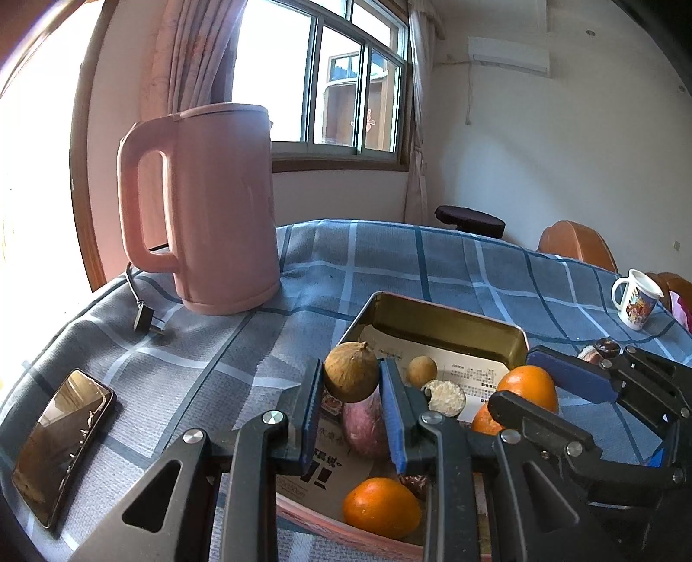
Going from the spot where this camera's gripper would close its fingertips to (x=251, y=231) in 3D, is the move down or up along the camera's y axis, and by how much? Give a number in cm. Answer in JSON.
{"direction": "up", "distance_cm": 10.7}

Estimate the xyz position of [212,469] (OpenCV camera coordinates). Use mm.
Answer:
(-41, 52, 60)

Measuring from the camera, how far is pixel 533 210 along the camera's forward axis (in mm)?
1948

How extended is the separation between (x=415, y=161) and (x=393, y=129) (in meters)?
0.37

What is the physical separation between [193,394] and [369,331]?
170 mm

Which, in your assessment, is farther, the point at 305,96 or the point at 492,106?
the point at 492,106

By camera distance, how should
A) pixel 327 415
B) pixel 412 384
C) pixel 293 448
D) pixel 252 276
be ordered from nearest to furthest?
pixel 293 448 < pixel 327 415 < pixel 412 384 < pixel 252 276

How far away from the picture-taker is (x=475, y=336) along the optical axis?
234 millimetres

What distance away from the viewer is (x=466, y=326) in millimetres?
232

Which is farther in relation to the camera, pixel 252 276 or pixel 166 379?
pixel 252 276

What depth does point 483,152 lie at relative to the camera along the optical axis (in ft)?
6.58

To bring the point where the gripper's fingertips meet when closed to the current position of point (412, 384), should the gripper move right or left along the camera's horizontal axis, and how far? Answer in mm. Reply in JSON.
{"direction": "right", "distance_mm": 50}

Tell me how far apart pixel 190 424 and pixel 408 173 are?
254.5 cm

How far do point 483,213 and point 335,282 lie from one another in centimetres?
227.2

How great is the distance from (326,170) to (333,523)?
5.120 ft

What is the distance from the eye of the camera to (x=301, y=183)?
129.0 cm

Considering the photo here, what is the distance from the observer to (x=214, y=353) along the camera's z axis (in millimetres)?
216

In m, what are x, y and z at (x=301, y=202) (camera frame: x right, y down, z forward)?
(-0.251, -0.508, 1.345)

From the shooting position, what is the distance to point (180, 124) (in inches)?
6.91

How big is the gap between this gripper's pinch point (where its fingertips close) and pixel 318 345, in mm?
117

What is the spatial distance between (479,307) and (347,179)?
150.5 cm

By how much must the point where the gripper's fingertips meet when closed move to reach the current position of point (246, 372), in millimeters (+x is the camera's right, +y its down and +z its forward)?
(-83, 27, 72)

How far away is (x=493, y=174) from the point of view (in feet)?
6.71

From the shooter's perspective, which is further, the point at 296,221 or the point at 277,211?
the point at 296,221

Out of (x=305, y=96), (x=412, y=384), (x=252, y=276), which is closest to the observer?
(x=412, y=384)

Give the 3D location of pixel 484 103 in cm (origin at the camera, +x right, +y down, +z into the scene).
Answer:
(128.1, -183.5, 175.8)

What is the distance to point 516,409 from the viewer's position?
89 mm
